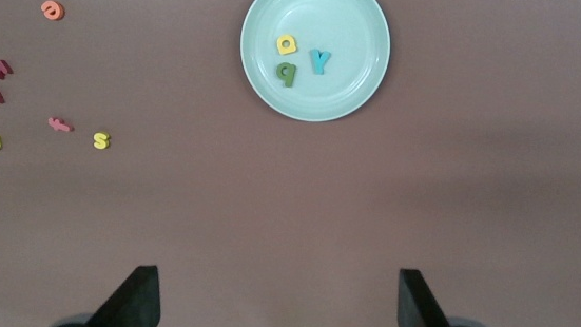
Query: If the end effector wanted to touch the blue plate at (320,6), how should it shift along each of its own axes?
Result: 0.029 meters to the right; 0.178 meters up; 0.407 meters forward
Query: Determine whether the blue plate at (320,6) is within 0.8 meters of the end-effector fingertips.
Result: Yes
